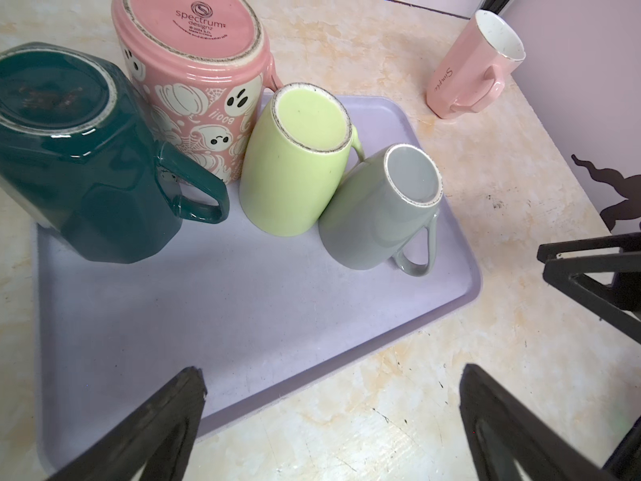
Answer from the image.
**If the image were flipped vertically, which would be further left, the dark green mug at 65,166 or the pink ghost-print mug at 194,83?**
the dark green mug

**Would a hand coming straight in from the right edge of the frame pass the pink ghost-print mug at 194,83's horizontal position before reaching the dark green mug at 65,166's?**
yes

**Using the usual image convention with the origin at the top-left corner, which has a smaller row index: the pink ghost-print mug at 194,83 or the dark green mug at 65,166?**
the pink ghost-print mug

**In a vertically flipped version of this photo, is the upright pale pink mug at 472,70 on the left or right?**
right

